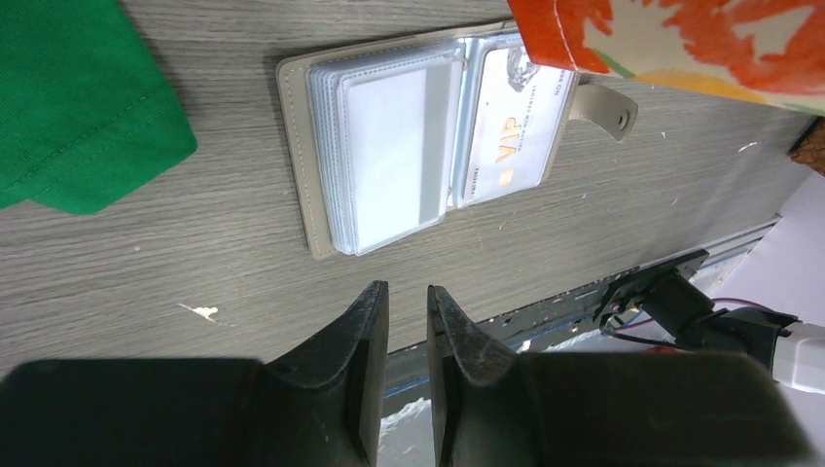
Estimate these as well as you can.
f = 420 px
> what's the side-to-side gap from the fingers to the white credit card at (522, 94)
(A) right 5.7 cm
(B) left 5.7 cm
A
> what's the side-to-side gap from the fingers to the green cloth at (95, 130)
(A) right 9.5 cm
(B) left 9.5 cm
B
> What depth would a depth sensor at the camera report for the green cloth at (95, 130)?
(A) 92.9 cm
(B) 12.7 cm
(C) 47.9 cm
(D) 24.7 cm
B
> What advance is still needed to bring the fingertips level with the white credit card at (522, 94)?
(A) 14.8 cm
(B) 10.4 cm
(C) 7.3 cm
B
